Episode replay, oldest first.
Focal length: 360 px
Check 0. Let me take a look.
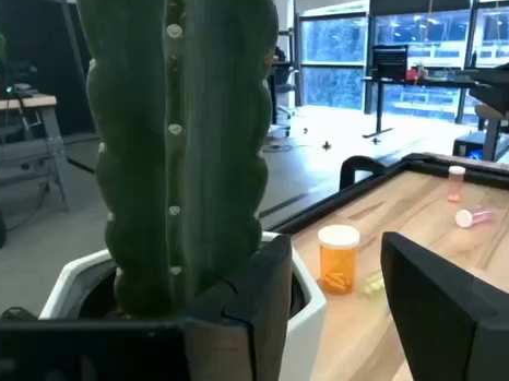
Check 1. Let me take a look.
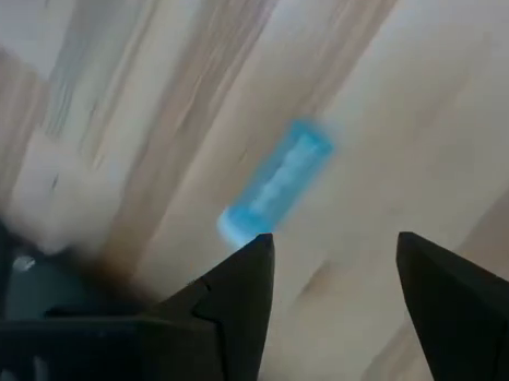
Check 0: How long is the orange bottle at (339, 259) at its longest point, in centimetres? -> 7.7
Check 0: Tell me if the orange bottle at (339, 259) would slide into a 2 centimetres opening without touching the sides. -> no
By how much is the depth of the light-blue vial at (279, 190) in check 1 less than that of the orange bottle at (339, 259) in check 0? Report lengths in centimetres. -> 19.8
